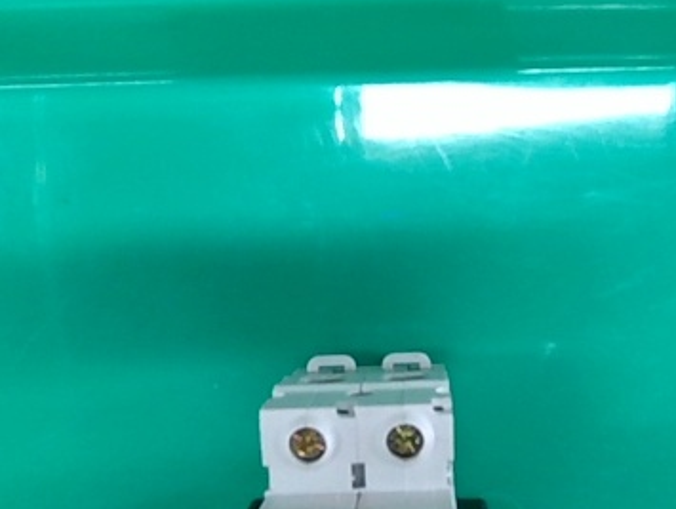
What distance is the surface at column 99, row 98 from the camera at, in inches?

6.9 in

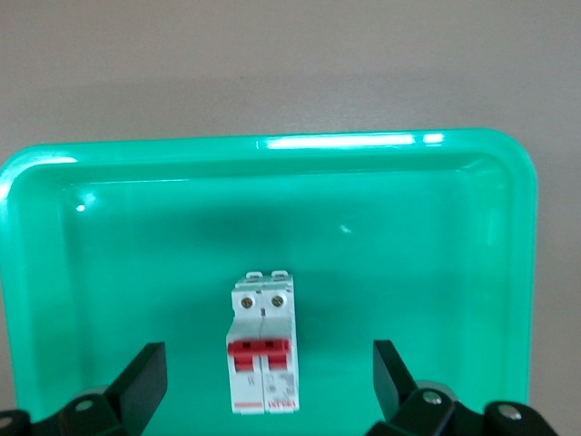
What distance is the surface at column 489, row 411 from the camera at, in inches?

3.8 in

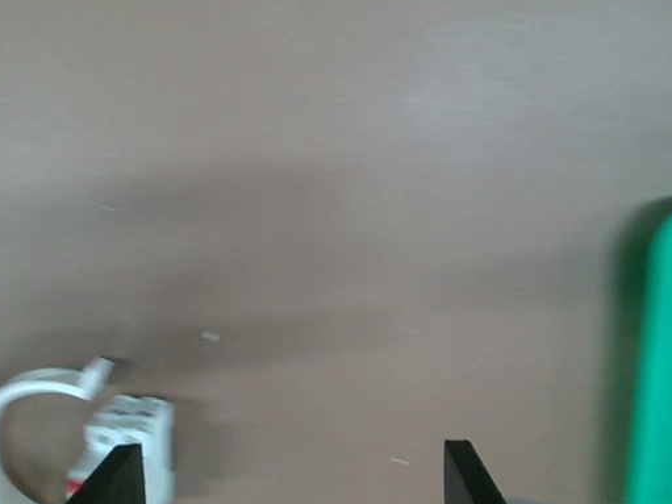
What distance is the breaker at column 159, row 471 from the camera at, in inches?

12.9 in

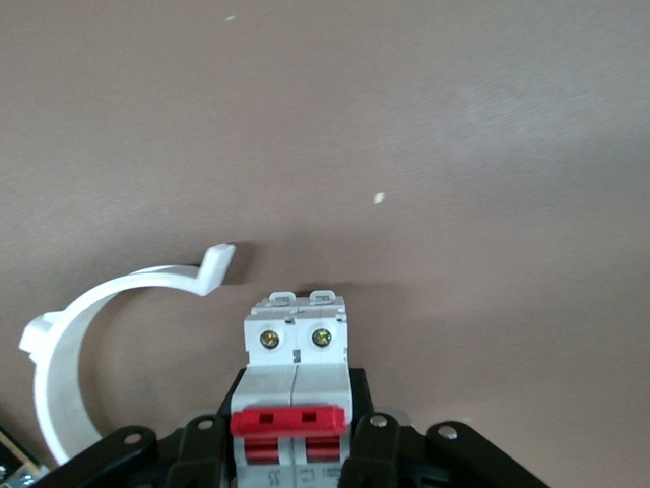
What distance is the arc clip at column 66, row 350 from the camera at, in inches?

7.3 in

